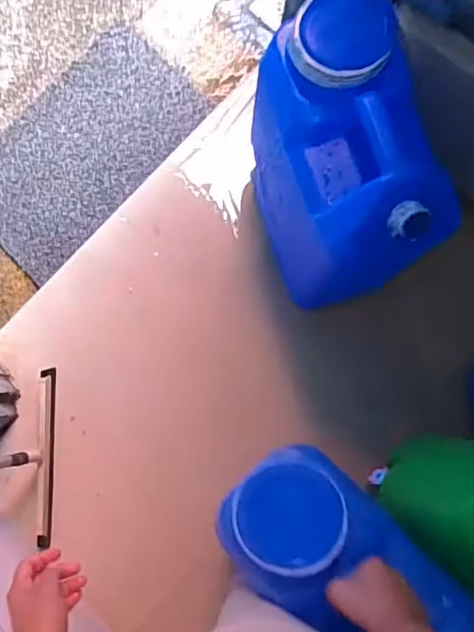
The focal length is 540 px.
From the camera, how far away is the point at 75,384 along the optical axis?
101.2cm

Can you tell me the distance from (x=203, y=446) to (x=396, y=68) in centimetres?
68.9

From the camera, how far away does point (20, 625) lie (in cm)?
44.3

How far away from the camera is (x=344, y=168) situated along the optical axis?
742 mm

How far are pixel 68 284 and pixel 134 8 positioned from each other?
77.7 centimetres

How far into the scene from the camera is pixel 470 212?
3.398 feet

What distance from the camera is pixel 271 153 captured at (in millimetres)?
833

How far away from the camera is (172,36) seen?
1350 millimetres

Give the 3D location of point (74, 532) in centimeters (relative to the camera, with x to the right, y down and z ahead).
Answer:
(-30.6, 40.8, 94.6)

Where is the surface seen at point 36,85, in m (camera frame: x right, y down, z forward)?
(-0.508, -0.576, 1.317)

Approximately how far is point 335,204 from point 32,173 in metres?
0.850

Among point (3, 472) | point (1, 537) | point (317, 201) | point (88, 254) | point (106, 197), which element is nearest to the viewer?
point (317, 201)

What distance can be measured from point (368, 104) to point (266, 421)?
587 mm

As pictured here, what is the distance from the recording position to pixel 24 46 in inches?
52.50

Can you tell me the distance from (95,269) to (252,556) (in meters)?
0.652

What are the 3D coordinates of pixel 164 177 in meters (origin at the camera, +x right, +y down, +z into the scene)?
(-0.149, -0.268, 1.065)

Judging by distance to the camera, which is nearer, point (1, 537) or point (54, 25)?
point (1, 537)

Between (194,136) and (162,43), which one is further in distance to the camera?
(162,43)

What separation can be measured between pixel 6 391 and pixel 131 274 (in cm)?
33.2

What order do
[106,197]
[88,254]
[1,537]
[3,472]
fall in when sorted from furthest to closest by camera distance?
[106,197]
[88,254]
[3,472]
[1,537]

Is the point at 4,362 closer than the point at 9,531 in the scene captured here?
No

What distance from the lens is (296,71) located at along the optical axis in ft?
2.345

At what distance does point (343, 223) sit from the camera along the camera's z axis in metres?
0.721
